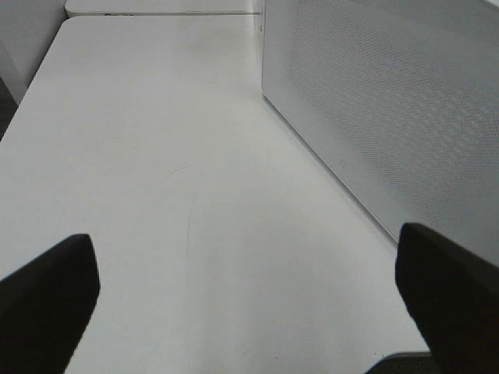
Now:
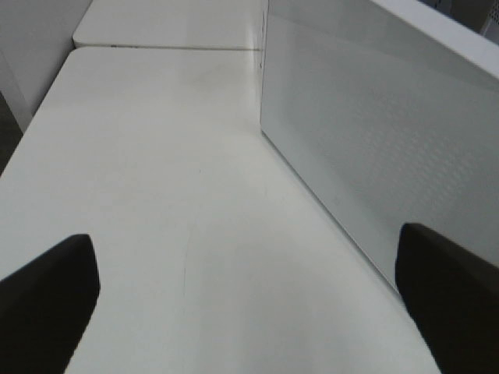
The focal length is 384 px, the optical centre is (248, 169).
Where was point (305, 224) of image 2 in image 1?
[310, 189]
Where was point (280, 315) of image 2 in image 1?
[287, 280]
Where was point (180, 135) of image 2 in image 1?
[180, 103]
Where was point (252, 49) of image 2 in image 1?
[251, 13]
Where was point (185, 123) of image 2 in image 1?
[185, 91]
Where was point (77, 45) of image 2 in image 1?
[70, 14]
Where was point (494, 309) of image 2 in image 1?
on the gripper
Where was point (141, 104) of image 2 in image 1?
[138, 72]
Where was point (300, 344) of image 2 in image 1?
[308, 308]
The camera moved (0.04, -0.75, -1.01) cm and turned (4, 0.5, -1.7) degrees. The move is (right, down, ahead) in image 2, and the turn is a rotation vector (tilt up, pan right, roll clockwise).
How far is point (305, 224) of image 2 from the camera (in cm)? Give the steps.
In image 1: (310, 189)
Lens distortion: small
Without the rotation = (310, 189) rotated by (-4, -0.5, 1.7) degrees = (306, 218)
Disparity in y = 218 - 224 = -6 px, too small to triangulate
Estimated depth: about 46.1 cm
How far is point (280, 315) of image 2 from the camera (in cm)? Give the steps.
In image 1: (287, 280)
Lens distortion: small
Without the rotation = (287, 280) rotated by (-4, -0.5, 1.7) degrees = (281, 311)
Disparity in y = 311 - 315 = -4 px, too small to triangulate
Estimated depth: about 38.4 cm
